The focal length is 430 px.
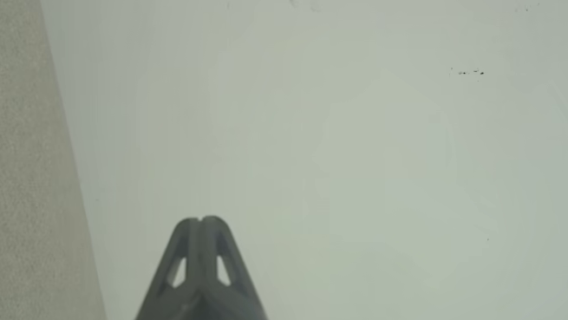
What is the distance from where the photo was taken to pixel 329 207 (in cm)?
71.3

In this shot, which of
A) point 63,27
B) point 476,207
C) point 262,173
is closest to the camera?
point 63,27

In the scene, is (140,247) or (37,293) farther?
(140,247)

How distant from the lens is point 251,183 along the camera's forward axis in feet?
2.21

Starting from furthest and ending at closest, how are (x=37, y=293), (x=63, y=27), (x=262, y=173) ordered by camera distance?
(x=262, y=173), (x=63, y=27), (x=37, y=293)

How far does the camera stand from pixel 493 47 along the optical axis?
62.0 cm

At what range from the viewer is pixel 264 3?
550mm

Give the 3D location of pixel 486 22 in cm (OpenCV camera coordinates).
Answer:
(25.6, -17.4, 60.2)

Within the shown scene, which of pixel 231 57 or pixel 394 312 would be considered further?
pixel 394 312

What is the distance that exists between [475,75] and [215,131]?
36.7cm

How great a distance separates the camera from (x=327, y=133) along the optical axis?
0.65m

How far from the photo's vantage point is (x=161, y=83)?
1.897 ft

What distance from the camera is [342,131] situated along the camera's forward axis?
65.1 cm

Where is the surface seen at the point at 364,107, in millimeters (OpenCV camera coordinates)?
(110, -73, 637)

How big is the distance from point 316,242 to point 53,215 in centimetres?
50.3

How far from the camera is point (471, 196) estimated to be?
733mm

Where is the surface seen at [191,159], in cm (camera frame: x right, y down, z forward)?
(-14.3, -0.2, 63.9)

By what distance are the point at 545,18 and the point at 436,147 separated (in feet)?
0.69

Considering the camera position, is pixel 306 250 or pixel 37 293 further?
pixel 306 250

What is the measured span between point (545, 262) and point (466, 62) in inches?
16.56

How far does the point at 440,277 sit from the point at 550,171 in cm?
24.8

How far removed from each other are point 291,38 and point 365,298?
1.657ft

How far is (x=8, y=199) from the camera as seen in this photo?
243mm
